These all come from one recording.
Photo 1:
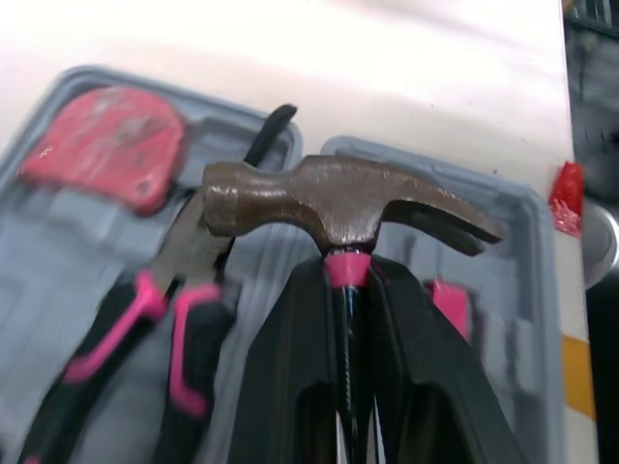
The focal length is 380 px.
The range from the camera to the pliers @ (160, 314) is 15.0cm.
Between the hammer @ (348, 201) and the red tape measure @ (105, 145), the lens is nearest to the hammer.
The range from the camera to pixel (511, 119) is 24.8cm.
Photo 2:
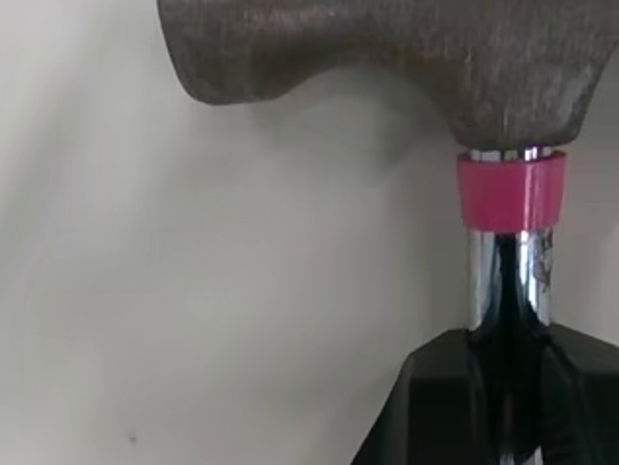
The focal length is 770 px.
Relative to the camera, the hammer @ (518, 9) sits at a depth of 7.3cm.
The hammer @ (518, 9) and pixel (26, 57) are 5.6cm apart.
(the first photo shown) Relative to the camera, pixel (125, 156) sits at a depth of 17.2cm.
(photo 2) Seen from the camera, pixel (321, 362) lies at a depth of 10.0cm.
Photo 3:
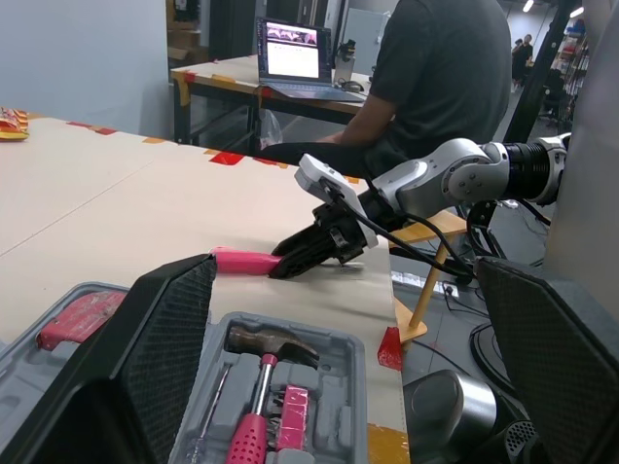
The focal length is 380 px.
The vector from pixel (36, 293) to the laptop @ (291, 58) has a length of 136.8cm.
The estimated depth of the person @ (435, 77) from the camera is 91.3cm.
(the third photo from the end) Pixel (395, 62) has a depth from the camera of 25.0cm.
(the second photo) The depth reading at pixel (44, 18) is 9.3cm.
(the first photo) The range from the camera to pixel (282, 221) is 10.2cm.
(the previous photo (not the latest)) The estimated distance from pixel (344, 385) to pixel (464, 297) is 1.9cm.
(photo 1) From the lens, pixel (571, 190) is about 23.4cm away.
